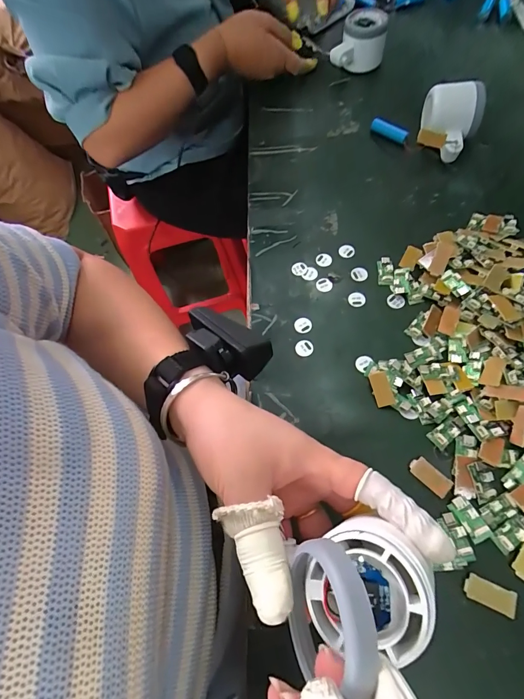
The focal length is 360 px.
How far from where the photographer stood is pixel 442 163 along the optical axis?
0.46 metres

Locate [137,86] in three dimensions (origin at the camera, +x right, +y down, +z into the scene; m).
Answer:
(-0.170, -0.359, 0.491)

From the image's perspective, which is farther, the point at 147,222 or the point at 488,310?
the point at 147,222

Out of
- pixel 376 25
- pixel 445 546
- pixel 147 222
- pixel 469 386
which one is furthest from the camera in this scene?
pixel 147 222

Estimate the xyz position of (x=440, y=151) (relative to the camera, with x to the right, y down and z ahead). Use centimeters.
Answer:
(22.2, -24.7, 44.7)

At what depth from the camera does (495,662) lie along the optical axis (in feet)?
0.78

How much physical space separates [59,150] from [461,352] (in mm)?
1943

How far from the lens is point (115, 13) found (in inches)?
16.75

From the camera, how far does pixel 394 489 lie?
0.645 ft

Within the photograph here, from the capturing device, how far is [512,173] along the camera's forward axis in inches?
17.70

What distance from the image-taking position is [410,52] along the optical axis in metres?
0.64

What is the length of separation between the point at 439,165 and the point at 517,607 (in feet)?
1.54

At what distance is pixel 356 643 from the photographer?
0.13m

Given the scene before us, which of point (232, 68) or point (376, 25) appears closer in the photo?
point (376, 25)

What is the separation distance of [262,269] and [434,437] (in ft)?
0.78

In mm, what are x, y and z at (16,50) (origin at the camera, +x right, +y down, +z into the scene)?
(-814, -990, 1189)

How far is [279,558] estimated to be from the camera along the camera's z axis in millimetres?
175

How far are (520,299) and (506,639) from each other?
26.9cm

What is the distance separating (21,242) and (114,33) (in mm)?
385

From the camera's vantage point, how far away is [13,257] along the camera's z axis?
0.776ft

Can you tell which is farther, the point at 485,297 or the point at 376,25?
the point at 376,25

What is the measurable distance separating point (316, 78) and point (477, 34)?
0.989 ft

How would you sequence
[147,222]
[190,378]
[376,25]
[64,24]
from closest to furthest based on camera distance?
1. [190,378]
2. [64,24]
3. [376,25]
4. [147,222]
